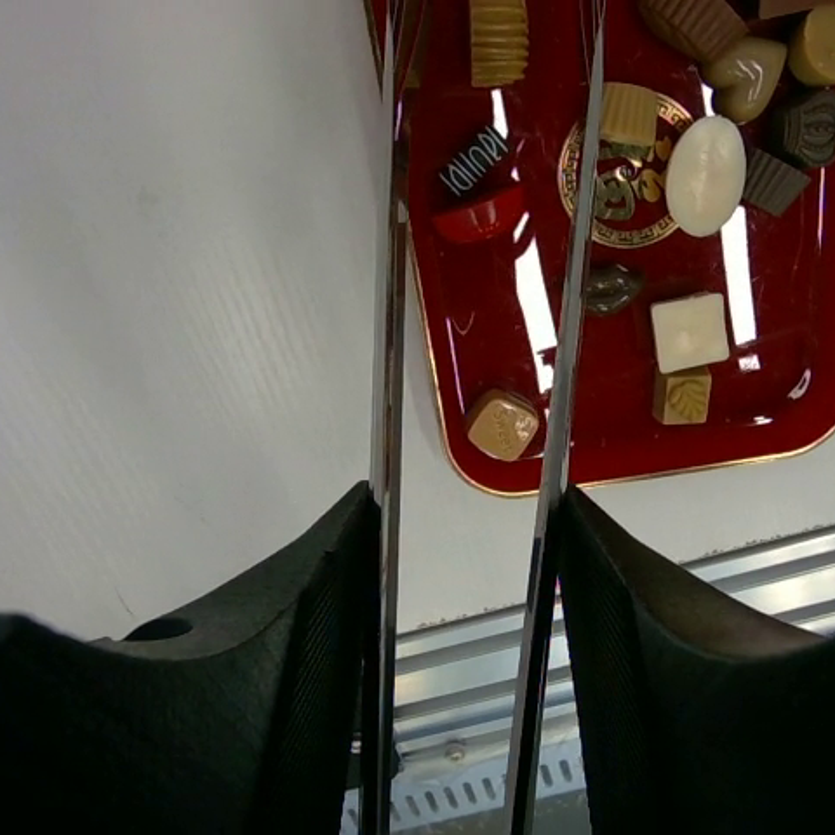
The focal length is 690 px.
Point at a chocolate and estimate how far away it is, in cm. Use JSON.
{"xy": [696, 26], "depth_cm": 21.4}
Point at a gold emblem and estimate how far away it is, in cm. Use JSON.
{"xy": [630, 213], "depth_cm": 25.5}
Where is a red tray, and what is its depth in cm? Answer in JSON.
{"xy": [788, 273], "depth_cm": 26.7}
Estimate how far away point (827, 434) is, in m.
0.275
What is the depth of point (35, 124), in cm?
23.7
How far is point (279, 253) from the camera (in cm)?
25.9
